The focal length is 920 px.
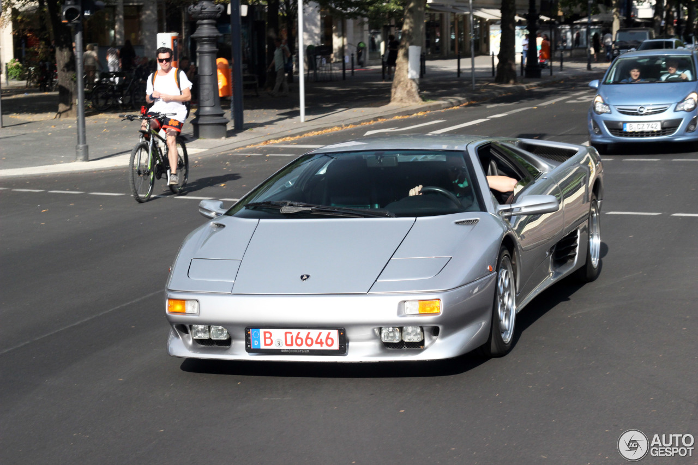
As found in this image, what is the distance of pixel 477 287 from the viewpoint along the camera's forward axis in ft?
15.6

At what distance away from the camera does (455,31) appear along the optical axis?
219 feet

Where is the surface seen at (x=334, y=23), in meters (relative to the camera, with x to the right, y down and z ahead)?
(-0.91, -13.19, 58.12)

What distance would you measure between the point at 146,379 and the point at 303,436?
131cm

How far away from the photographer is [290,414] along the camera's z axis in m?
4.44

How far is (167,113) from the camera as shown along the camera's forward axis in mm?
12219

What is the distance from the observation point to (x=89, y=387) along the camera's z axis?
5.00m

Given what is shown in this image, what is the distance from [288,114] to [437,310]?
20.0 meters

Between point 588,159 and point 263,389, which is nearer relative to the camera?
point 263,389

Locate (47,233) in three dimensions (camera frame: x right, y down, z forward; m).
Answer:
(-3.31, 0.01, 10.14)

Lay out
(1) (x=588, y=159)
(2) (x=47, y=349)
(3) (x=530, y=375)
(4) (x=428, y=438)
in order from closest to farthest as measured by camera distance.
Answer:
(4) (x=428, y=438), (3) (x=530, y=375), (2) (x=47, y=349), (1) (x=588, y=159)

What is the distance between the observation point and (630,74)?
637 inches

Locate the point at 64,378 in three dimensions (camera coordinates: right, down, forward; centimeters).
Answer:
(-160, 82, 519)

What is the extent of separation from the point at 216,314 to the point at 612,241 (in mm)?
5121

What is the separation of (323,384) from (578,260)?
2679 mm

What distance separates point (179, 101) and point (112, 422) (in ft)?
27.3

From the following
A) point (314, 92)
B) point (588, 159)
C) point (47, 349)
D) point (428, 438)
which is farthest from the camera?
point (314, 92)

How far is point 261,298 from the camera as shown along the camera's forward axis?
15.2 feet

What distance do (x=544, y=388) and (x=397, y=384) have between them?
754 millimetres

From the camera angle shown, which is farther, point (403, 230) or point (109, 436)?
point (403, 230)

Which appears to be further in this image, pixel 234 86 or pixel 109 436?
pixel 234 86

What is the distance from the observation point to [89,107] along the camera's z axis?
27.2m

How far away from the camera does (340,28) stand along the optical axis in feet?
191
